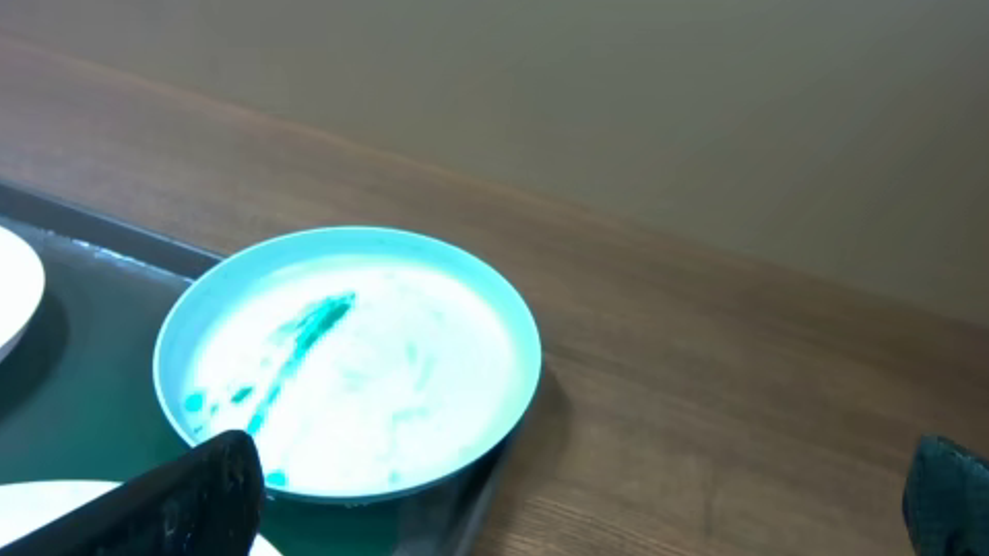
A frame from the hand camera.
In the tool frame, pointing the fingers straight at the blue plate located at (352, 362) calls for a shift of 12 cm left and 14 cm down.
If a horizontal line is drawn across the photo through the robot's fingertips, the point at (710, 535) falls below it.
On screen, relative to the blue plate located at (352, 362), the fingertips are lower.
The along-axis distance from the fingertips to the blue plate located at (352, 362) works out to 21 cm.
